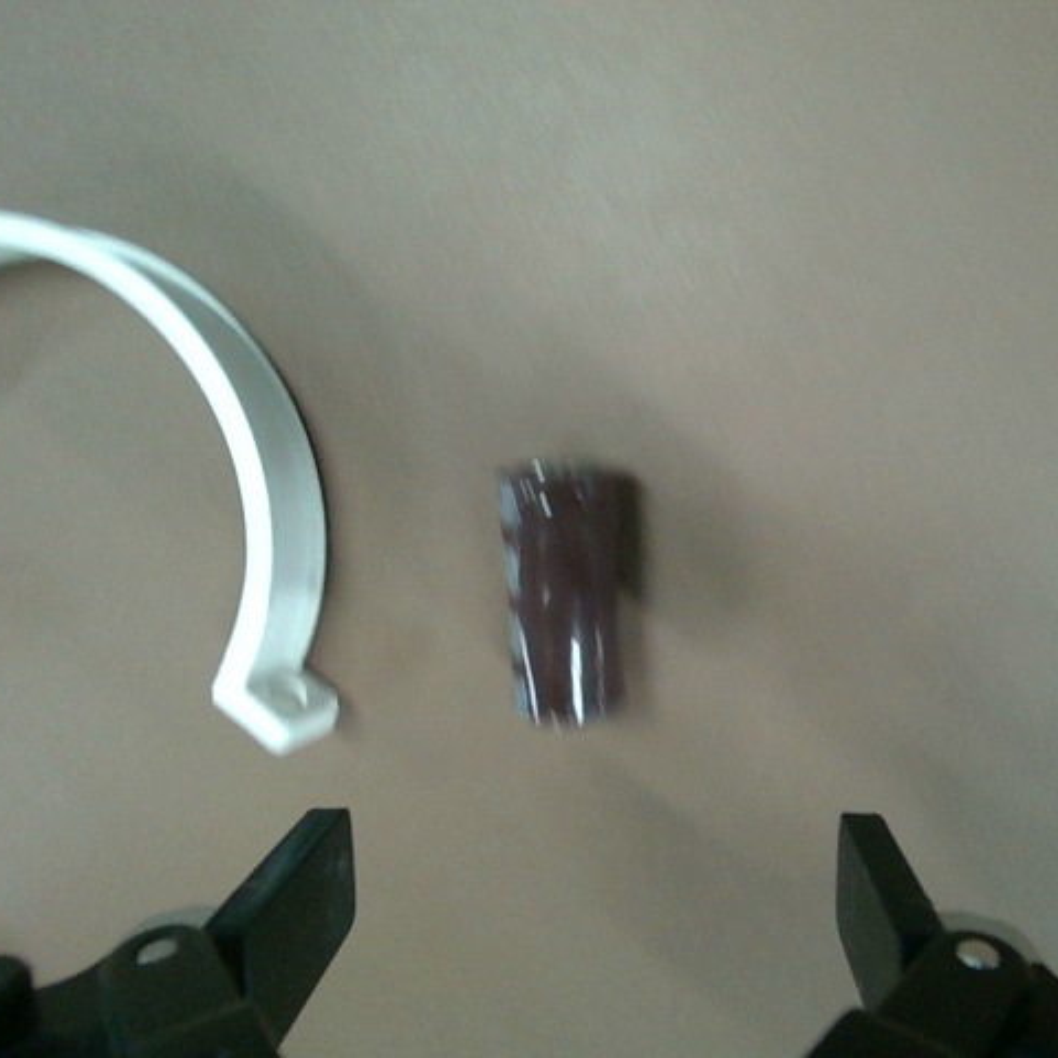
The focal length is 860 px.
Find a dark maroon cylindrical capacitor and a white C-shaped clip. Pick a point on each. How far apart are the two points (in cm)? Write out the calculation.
Dark maroon cylindrical capacitor: pixel (569, 594), depth ≈ 20.3 cm
White C-shaped clip: pixel (267, 508), depth ≈ 21.5 cm
Gap across the image ≈ 8.0 cm
Depth gap = 21.5 − 20.3 = 1.2 cm
Total distance = √(gap across the image² + depth gap²) = √(8.0² + 1.2²) = 8.1 cm
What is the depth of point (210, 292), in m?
0.233
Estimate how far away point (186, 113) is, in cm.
22.5
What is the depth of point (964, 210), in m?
0.197
